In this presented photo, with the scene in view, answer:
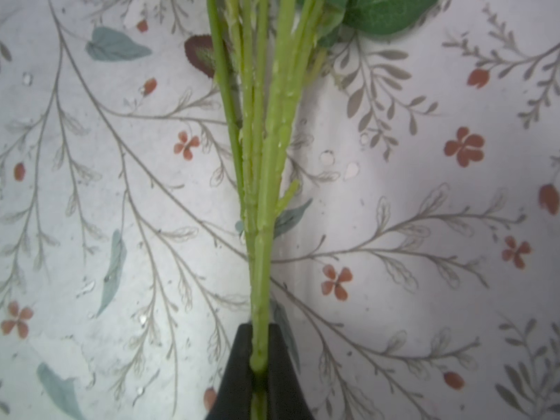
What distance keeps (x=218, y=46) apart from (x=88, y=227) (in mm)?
99

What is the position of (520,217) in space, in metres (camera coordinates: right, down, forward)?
(0.102, 0.003, 0.110)

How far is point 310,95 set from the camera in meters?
0.110

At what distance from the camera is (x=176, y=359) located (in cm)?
9.7

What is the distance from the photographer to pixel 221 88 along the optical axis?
10.6 centimetres

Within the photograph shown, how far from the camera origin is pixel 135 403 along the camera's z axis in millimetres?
95

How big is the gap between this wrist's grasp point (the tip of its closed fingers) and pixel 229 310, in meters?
0.017

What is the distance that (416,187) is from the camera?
0.356 ft

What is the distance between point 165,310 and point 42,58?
0.130 m

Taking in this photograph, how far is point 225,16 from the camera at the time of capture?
11.1 cm

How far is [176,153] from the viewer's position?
0.342ft

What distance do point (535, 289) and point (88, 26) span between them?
23.2cm

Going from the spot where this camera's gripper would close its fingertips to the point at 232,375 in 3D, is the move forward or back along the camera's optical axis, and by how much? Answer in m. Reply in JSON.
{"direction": "back", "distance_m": 0.028}

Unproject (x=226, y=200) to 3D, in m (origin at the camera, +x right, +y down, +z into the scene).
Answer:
(-0.024, -0.004, 0.104)

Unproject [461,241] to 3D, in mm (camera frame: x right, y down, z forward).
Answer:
(77, 12, 108)

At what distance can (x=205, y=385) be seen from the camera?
0.097m

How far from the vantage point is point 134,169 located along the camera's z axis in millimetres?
103

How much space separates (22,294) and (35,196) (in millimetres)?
41

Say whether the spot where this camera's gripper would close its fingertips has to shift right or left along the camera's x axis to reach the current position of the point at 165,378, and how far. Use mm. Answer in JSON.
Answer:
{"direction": "left", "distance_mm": 40}

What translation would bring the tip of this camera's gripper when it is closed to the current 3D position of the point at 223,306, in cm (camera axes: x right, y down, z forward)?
(-1.6, -1.0, 0.4)

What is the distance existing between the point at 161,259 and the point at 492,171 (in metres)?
0.150

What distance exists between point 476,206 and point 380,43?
81mm
